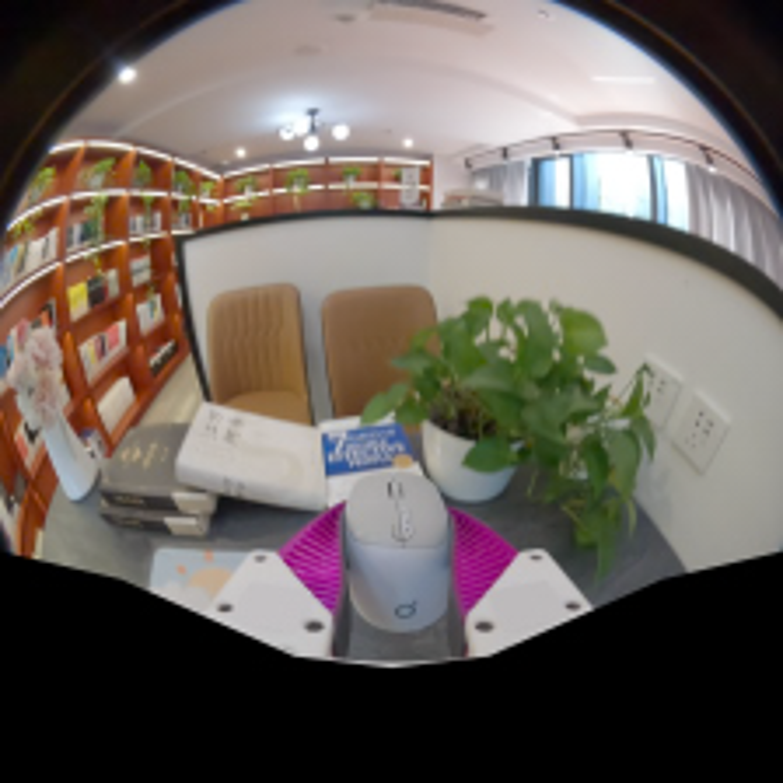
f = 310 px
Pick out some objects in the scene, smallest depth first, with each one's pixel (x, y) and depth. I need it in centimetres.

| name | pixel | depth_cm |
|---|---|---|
| potted green plant | [494, 389] | 21.1 |
| white book | [225, 452] | 36.1 |
| white flower vase | [445, 452] | 36.2 |
| blue book | [354, 449] | 46.6 |
| brown chair | [365, 330] | 96.7 |
| brown chair | [253, 337] | 112.5 |
| gray curtain | [508, 180] | 282.5 |
| potted green plant | [298, 180] | 333.8 |
| potted green plant | [351, 173] | 343.6 |
| potted green plant | [361, 200] | 368.2 |

